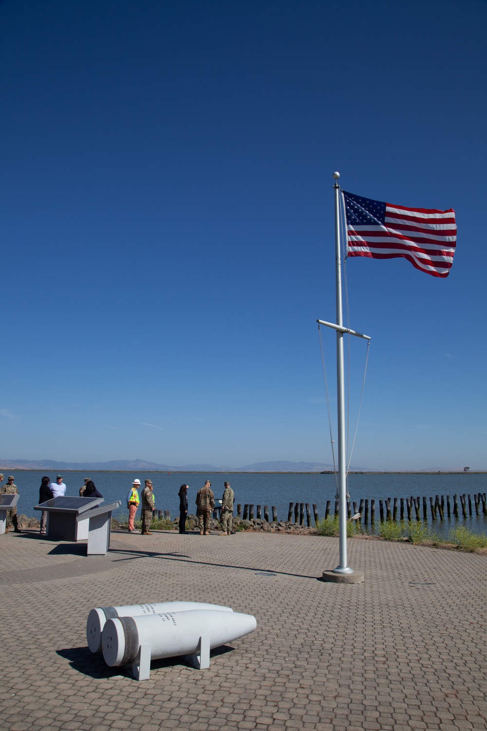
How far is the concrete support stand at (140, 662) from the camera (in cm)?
500.0
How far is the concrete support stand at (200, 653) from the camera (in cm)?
534.8
